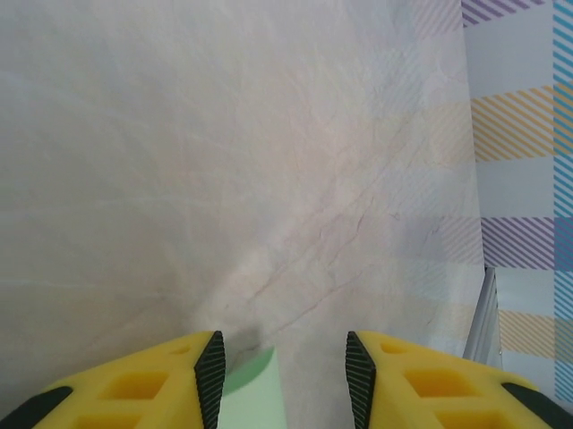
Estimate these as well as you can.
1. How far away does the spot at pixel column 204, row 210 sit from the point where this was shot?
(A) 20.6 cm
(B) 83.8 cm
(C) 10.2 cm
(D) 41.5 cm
(C) 10.2 cm
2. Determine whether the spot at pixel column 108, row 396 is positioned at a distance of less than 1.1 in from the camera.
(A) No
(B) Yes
(A) No
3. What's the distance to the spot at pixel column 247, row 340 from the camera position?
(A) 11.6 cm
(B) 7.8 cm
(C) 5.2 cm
(A) 11.6 cm
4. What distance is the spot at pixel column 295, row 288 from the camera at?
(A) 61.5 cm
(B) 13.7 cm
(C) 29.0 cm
(B) 13.7 cm
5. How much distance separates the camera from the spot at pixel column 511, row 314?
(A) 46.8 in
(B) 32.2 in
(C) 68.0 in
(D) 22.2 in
(D) 22.2 in
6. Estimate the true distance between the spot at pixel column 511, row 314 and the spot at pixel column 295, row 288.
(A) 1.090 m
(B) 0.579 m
(B) 0.579 m
